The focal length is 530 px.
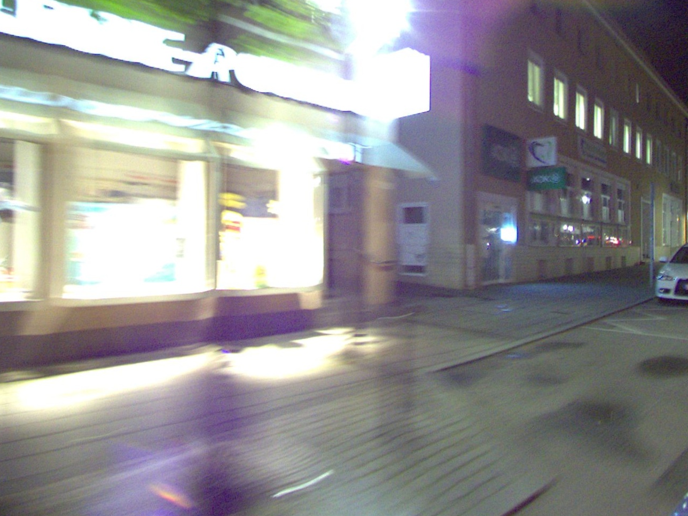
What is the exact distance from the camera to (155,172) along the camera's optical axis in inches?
420

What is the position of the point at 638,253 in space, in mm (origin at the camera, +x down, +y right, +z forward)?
(-295, 15789, 31120)

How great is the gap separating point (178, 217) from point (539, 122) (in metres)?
16.1

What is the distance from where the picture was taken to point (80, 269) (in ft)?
18.5

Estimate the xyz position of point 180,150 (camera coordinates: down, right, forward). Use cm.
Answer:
(-130, -207, 644)

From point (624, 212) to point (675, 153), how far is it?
13.9m

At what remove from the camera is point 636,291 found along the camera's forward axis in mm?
15563

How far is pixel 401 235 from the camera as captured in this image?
16518 millimetres

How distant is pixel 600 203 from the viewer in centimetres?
2588

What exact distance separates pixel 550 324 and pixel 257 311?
511 cm

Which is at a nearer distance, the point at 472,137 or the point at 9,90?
the point at 9,90

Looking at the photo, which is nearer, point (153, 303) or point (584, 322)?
point (153, 303)

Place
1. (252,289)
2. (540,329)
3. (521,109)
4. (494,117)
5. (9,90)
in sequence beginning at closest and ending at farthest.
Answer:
(9,90)
(252,289)
(540,329)
(494,117)
(521,109)

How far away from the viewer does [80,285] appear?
18.5ft

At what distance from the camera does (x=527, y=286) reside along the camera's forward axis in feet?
53.7

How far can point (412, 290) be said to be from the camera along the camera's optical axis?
14.3 metres

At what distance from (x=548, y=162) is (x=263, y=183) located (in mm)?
10755

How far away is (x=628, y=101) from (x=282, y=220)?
1086 inches

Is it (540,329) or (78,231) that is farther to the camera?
(540,329)

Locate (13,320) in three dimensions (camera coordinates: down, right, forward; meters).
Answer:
(0.67, -3.61, 5.43)

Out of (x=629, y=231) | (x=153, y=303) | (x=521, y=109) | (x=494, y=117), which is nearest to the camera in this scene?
(x=153, y=303)

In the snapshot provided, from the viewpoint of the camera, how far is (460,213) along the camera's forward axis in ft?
50.3

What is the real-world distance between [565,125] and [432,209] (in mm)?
9334
